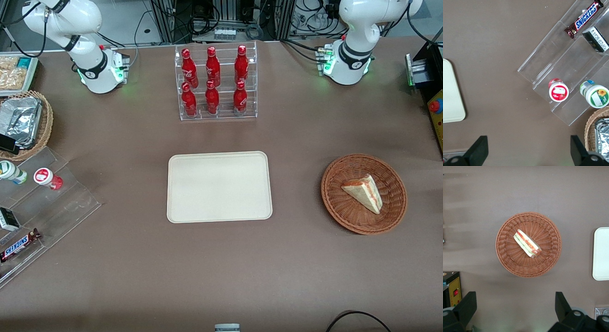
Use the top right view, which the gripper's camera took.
Is my end effector aligned on the red-lidded bottle at column 558, row 90 inside 3 cm?
Answer: no
Compute the lateral displacement of the stand at column 577, row 55 from the center of the fingertips. Give it in centimetres. A rough figure will do.
Answer: right 13 cm
What planar nudge makes the fingers point straight at the green gum at column 596, row 95? Give it in centimetres. A rough figure will do.
Answer: right 14 cm and up 1 cm
how much further forward from fingertips to the red-lidded bottle at column 558, row 90
Give it in centimetres. A rough figure will do.
Answer: 24 cm
Project the fingertip-to-stand at column 577, row 55 vector onto the approach axis: how long is it? Give it in centimetres. A rough figure will do.
Answer: 31 cm
